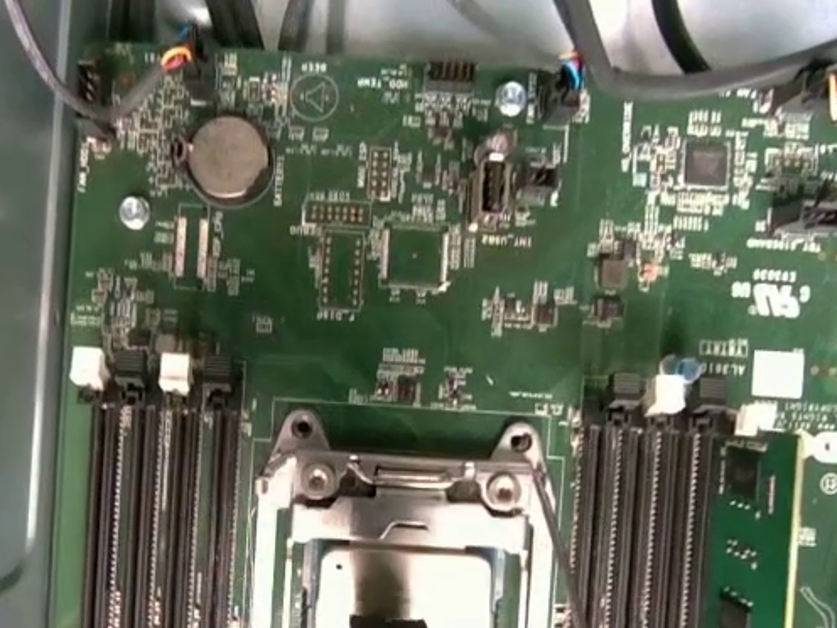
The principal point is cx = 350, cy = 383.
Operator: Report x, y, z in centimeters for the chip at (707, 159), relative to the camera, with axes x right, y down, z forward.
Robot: [9.3, -5.8, 17.1]
